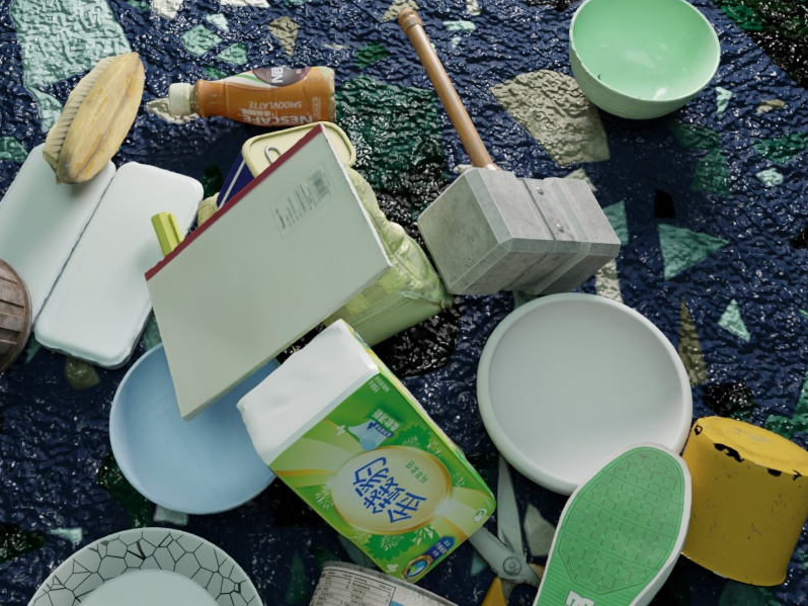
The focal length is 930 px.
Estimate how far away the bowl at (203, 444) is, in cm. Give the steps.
Opposite edges: (163, 344), (163, 507)
Actual span across the view ≈ 13.4 cm
Span in the image = 507 - 344 = 163 px
Distance = focal length · actual span / span in the image = 930 · 13.4 / 163 = 76.5 cm
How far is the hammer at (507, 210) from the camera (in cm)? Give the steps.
Opposite edges: (397, 18), (621, 243)
Actual span across the view ≈ 29.7 cm
Span in the image = √((621 - 397)² + (243 - 18)²) = 317 px
Distance = focal length · actual span / span in the image = 930 · 29.7 / 317 = 87.1 cm
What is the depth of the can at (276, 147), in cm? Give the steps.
Opposite edges: (215, 196), (356, 152)
Actual span across the view ≈ 13.5 cm
Span in the image = √((356 - 215)² + (196 - 152)²) = 148 px
Distance = focal length · actual span / span in the image = 930 · 13.5 / 148 = 84.8 cm
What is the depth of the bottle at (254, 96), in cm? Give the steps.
Opposite edges: (150, 104), (334, 104)
Actual span across the view ≈ 18.7 cm
Span in the image = 334 - 150 = 184 px
Distance = focal length · actual span / span in the image = 930 · 18.7 / 184 = 94.5 cm
